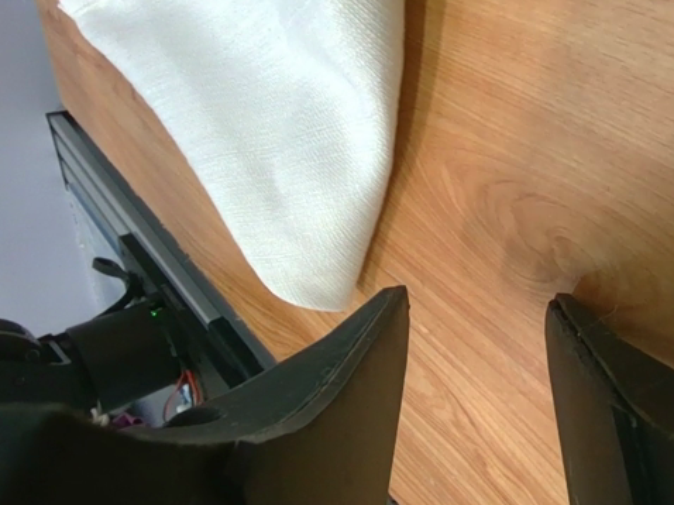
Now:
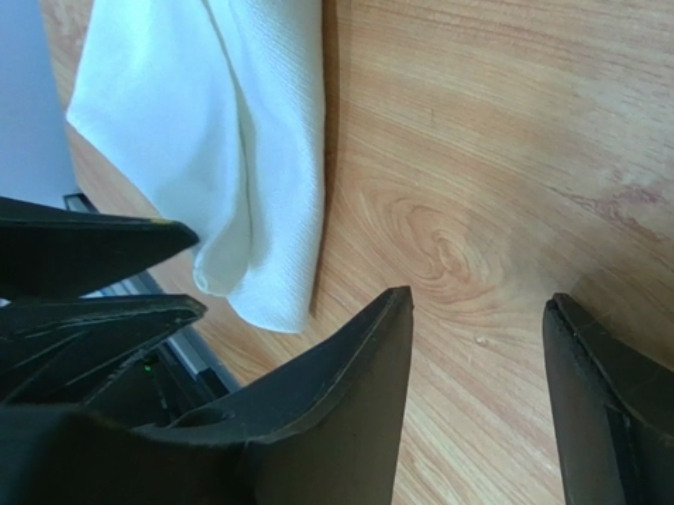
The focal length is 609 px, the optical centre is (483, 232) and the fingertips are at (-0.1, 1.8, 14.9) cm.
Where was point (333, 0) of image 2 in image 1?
out of view
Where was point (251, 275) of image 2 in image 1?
[288, 248]
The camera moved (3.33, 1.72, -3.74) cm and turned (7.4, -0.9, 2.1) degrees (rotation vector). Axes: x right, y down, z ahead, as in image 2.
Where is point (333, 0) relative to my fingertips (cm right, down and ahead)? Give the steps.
In image 1: out of view, so can't triangulate
Depth by eye: about 19.2 cm
Right of the camera = (x - centre x) * depth / focal length = (333 - 483) * 19.2 / 609 = -4.7 cm
Down from the camera = (y - centre y) * depth / focal length = (0 - 232) * 19.2 / 609 = -7.3 cm
From the fingertips = (right, down, depth) - fingertips = (-4.7, -7.3, 19.2) - (-0.1, 1.8, 14.9) = (-4.6, -9.1, 4.3) cm
Is that point where the fingertips would close? no
